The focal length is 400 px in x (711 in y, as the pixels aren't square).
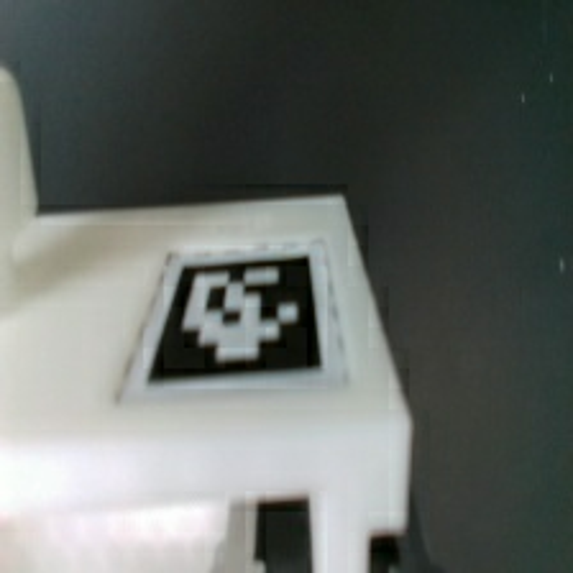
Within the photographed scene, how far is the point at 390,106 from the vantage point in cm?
13.4

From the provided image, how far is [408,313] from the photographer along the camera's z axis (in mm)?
149

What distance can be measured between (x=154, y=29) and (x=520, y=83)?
0.390ft

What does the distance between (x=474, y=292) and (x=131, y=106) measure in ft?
0.409

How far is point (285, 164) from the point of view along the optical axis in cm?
13.7

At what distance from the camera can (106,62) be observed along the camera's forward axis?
0.128 metres

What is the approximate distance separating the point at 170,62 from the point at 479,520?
0.156 metres

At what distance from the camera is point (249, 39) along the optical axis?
12.8 centimetres

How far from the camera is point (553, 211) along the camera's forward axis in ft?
0.472

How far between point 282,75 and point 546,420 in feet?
0.420

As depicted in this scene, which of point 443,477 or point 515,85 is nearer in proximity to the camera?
point 515,85

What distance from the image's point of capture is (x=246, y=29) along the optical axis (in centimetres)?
12.8

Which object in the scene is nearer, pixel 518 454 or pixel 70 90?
pixel 70 90

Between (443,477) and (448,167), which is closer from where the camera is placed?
(448,167)

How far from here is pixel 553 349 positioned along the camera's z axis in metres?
0.155

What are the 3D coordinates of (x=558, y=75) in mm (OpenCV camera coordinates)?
(89, -39, 134)

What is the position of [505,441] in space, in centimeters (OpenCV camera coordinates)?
(8.6, 3.6, 16.2)

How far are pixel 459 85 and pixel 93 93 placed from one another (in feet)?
0.389

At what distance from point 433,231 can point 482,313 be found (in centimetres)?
2.7

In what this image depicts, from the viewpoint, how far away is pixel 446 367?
0.154 meters

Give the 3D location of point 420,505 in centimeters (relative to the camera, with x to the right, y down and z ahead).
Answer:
(5.4, 5.2, 16.7)
